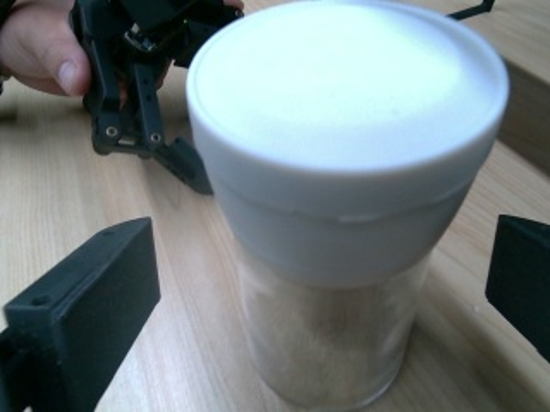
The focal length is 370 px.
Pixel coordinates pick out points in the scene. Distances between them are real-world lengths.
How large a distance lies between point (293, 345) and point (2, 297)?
0.15 meters

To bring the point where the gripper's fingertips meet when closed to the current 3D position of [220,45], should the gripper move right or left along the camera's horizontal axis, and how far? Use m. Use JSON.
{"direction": "left", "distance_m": 0.026}

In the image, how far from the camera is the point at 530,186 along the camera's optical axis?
20.9cm

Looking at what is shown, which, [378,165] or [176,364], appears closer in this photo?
[378,165]

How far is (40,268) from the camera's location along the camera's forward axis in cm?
18.7

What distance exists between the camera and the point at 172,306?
6.73 inches

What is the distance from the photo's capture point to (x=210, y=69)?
0.09 metres

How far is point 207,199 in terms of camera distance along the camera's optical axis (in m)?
0.21

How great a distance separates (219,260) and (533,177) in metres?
0.19

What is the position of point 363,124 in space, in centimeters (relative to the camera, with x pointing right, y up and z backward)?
(1.8, 1.6, -7.4)

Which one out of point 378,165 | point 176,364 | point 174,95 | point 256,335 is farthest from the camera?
point 174,95

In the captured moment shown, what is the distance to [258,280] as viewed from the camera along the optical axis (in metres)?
0.10

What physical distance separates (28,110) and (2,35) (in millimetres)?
58

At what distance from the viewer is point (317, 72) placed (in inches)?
3.35

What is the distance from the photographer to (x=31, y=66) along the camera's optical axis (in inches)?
9.29

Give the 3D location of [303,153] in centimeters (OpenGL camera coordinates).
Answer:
(0.5, 1.0, -7.0)

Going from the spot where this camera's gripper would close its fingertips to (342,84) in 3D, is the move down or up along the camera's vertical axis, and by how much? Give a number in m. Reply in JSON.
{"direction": "up", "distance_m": 0.033}

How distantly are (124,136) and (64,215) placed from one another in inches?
2.15

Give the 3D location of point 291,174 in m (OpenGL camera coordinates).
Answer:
(0.003, 0.006, -0.069)

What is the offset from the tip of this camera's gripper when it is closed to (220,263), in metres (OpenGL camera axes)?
(-0.039, -0.022, -0.072)

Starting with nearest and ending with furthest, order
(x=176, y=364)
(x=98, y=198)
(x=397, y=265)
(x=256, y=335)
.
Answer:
(x=397, y=265), (x=256, y=335), (x=176, y=364), (x=98, y=198)

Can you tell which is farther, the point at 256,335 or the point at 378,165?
the point at 256,335

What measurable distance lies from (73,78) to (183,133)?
75mm

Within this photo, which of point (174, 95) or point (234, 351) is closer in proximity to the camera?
point (234, 351)

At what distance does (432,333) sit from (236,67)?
136mm

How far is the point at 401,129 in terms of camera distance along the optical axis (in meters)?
0.07

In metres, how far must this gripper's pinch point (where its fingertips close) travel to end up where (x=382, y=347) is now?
0.04
